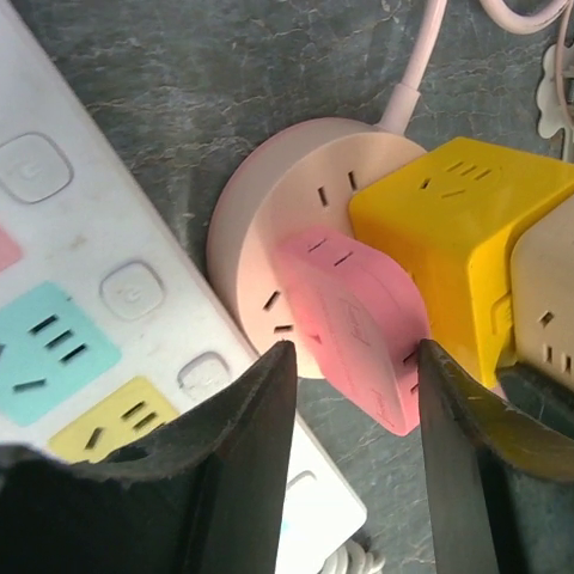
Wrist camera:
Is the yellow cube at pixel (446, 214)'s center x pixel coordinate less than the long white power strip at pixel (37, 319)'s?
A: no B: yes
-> A
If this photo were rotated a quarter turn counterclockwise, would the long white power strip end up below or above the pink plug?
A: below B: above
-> A
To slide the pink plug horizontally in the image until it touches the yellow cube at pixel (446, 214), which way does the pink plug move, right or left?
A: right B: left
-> A
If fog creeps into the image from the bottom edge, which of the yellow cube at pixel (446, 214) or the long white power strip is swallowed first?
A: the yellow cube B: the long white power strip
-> B
